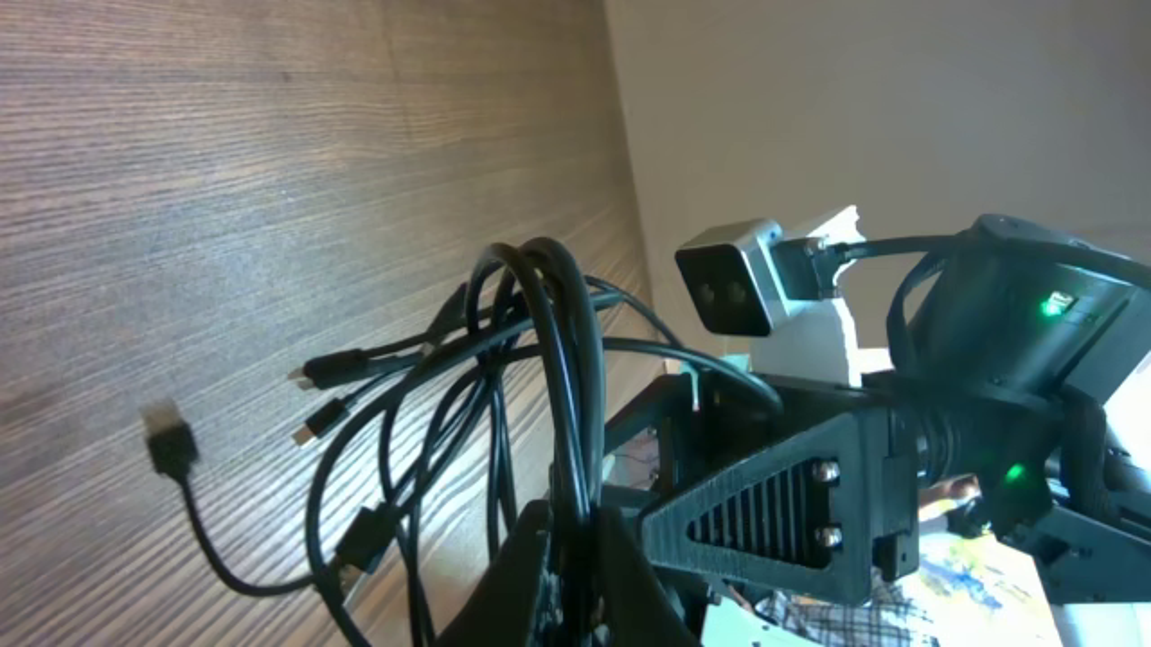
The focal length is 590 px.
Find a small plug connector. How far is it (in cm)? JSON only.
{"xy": [169, 439], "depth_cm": 25.4}
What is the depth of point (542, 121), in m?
0.592
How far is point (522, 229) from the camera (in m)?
0.548
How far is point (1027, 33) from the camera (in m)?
0.634
